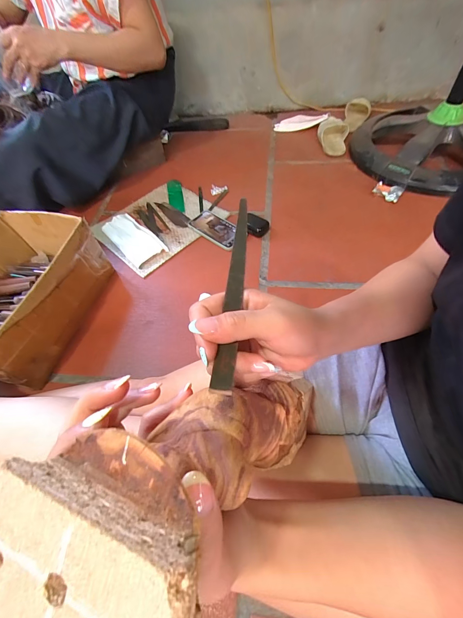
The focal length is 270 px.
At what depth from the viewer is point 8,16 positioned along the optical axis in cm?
84.0

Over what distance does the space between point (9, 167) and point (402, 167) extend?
1042 mm

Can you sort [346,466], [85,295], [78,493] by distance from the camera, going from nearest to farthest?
[78,493] → [346,466] → [85,295]

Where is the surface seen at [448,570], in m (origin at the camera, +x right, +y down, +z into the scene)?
(0.147, 0.177, 0.183)

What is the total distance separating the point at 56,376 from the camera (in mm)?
538

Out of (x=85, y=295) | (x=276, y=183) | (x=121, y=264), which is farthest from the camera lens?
(x=276, y=183)

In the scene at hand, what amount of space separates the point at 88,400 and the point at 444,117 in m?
1.14

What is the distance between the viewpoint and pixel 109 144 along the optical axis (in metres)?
0.79

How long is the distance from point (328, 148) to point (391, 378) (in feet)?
2.91

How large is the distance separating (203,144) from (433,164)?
76.9 centimetres

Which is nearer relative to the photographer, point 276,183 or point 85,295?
point 85,295

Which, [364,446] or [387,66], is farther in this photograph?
[387,66]

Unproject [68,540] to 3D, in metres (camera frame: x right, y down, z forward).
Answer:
(-0.050, 0.072, 0.084)

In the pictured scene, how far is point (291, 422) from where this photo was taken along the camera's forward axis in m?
0.24

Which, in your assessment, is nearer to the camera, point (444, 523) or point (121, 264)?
point (444, 523)

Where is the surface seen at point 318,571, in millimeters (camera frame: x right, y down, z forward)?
(55, 167, 172)

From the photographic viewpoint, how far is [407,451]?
29.2cm

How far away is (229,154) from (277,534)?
1089 millimetres

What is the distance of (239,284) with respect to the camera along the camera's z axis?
8.67 inches

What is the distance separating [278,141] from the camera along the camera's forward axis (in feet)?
3.35

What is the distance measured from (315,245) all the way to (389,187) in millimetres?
310

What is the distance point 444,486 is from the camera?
0.26 metres

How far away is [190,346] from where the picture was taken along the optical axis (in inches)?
21.83
